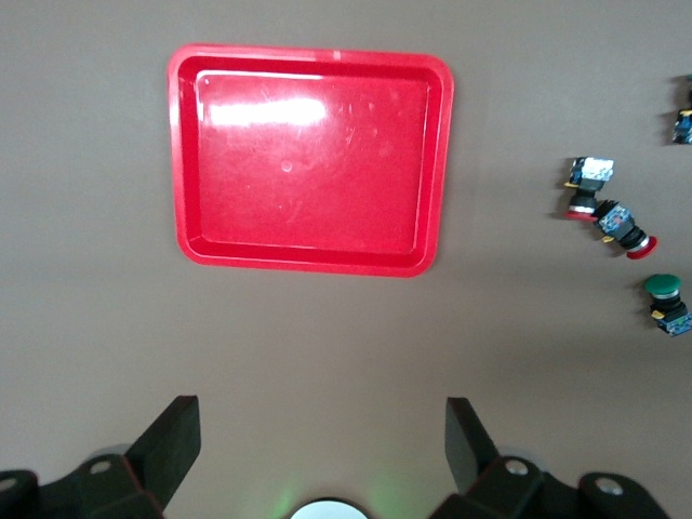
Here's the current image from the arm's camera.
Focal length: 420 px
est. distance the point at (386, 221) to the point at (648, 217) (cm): 34.2
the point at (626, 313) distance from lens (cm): 58.0
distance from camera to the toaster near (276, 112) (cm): no toaster in view
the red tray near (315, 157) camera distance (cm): 53.2
